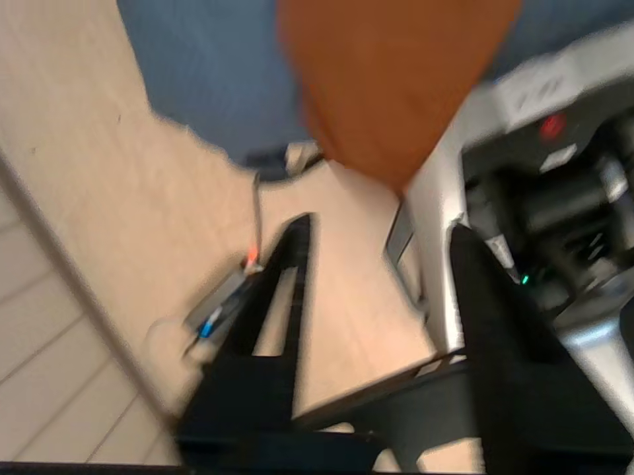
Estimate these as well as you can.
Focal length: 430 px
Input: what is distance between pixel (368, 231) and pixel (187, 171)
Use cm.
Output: 40.5 centimetres.
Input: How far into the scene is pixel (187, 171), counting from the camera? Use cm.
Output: 93.8 centimetres.
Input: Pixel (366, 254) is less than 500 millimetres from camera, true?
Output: No.
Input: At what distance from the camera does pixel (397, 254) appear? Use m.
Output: 0.664 metres.
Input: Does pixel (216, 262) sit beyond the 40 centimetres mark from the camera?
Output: Yes.
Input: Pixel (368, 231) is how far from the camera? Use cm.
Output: 89.6 centimetres.
